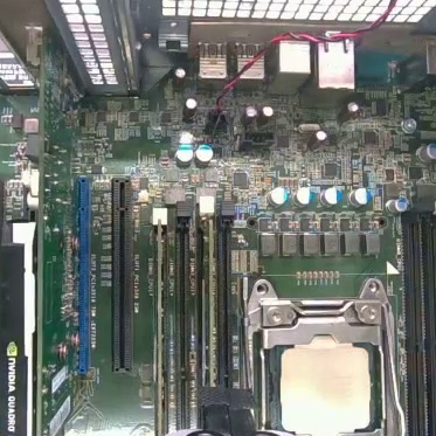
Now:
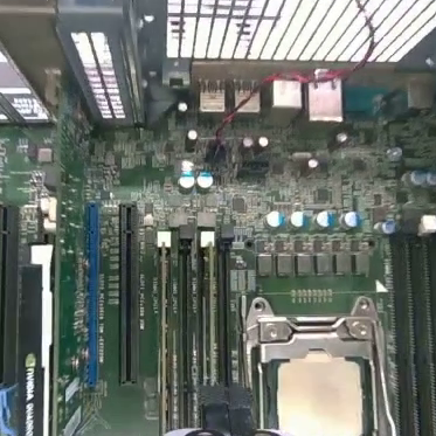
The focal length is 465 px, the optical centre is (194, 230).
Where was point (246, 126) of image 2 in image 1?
[248, 95]
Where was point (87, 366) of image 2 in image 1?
[77, 352]
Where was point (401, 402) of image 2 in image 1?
[410, 390]
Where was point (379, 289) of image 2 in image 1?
[390, 271]
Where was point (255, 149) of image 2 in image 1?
[259, 119]
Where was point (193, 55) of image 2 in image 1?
[192, 14]
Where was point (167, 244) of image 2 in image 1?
[164, 222]
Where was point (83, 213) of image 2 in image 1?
[71, 188]
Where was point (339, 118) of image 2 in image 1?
[351, 85]
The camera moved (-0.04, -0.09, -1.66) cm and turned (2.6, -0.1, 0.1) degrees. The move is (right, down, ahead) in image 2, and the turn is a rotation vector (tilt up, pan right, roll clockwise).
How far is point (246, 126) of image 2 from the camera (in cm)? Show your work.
In image 1: (248, 95)
Lens distortion: small
With the camera's turn undone = (248, 95) rotated by (-2.6, 0.1, -0.1) degrees = (248, 117)
Parallax in y = 117 - 126 = -9 px, too small to triangulate
Depth by eye: about 24.9 cm
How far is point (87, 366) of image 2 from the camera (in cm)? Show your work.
In image 1: (77, 352)
Lens distortion: small
With the camera's turn undone = (77, 352) rotated by (-2.6, 0.1, -0.1) degrees = (77, 375)
Parallax in x = 77 - 87 = -10 px
Pixels from centre = 77 - 194 = -117 px
Depth = (focal length * move right - pixels from centre * move ahead) / parallax = (465 * (-0.04) - (-117) * (-1.66)) / (-10) = (-18.6 - 194.22) / (-10) = -212.82 / (-10) = 21.3 cm
